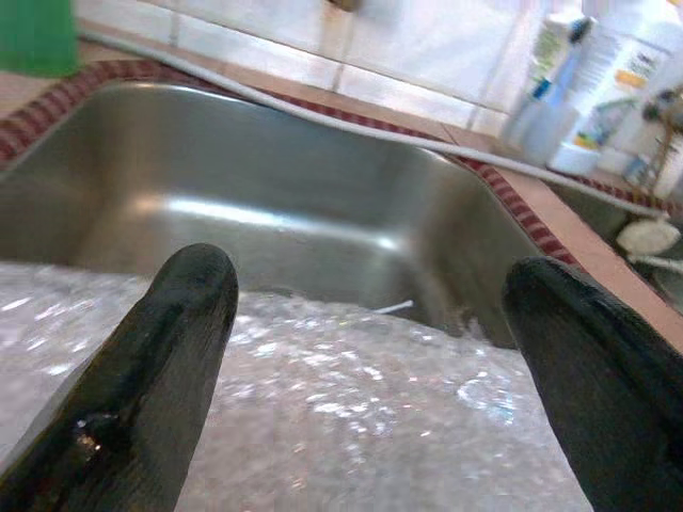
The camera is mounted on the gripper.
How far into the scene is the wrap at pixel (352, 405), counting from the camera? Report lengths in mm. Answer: 149 mm
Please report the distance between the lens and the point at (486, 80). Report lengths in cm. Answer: 55.2 cm
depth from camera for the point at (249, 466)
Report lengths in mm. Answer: 125 mm
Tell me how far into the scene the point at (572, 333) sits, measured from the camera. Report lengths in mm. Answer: 78 mm
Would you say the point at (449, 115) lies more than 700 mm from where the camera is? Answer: No
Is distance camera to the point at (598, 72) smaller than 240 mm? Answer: No
